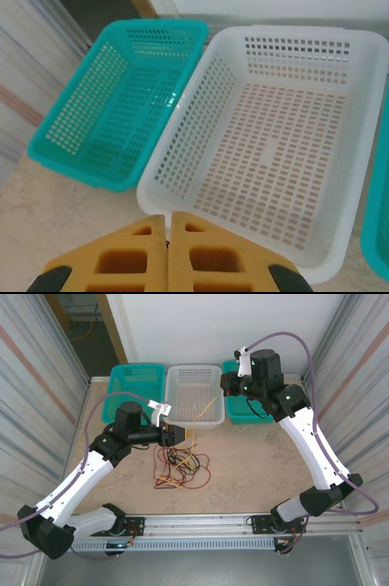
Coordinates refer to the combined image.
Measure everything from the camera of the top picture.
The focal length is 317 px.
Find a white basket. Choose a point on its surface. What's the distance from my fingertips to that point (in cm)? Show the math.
Where the fingertips would meet: pixel (169, 228), depth ≈ 9.4 cm
White basket: pixel (189, 136), depth ≈ 51.4 cm
Ahead = object depth - fingertip depth = 51.4 - 9.4 = 42.0 cm
Right of the fingertips ≈ 3.6 cm
Down from the fingertips ≈ 0.2 cm
Total distance = √(ahead² + right² + down²) = √(42.0² + 3.6² + 0.2²) = 42.2 cm
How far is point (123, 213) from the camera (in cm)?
56.1
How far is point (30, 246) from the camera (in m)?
0.602
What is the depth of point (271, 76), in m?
0.572
